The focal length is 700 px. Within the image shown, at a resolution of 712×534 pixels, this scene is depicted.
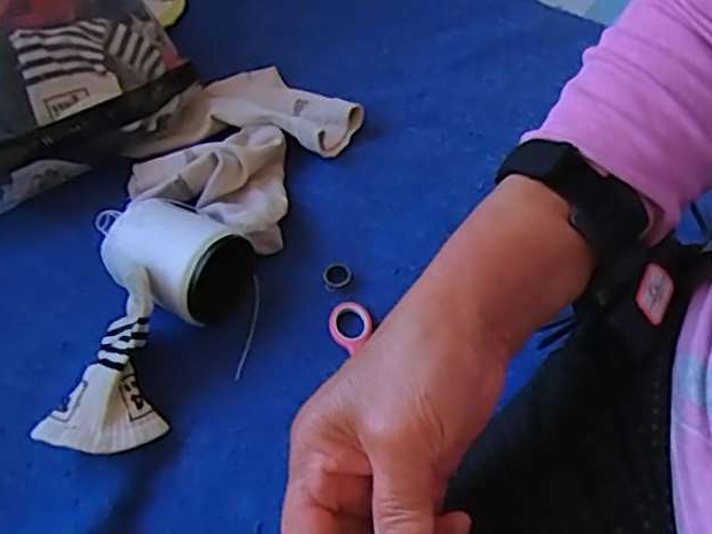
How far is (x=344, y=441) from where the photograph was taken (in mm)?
270

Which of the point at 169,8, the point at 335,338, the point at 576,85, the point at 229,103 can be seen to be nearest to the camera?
the point at 576,85

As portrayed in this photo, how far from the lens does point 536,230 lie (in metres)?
0.300

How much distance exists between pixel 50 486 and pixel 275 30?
468mm

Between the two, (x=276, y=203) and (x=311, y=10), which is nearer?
(x=276, y=203)

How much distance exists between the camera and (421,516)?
25.6cm

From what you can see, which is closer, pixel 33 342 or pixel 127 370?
pixel 127 370

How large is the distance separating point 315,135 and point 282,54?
0.145 meters

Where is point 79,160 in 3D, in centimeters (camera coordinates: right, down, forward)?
(-22.6, -8.7, 58.4)

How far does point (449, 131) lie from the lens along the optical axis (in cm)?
61.9

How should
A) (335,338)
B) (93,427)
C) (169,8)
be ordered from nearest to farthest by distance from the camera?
1. (93,427)
2. (335,338)
3. (169,8)

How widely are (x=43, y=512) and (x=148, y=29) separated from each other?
0.392m

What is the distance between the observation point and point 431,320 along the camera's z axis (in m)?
0.275

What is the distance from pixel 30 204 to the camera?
590 millimetres

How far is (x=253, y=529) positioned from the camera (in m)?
0.442

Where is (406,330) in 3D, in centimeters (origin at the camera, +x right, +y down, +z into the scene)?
(2.0, 2.5, 27.6)

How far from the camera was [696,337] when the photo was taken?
0.308 meters

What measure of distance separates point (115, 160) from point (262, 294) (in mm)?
189

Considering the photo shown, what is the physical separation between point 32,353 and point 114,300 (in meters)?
0.067

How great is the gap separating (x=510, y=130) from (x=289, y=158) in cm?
19.7

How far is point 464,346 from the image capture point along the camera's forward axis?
0.890 ft

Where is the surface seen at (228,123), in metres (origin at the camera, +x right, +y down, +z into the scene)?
(-0.111, -0.125, 0.617)

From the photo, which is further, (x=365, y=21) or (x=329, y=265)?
(x=365, y=21)
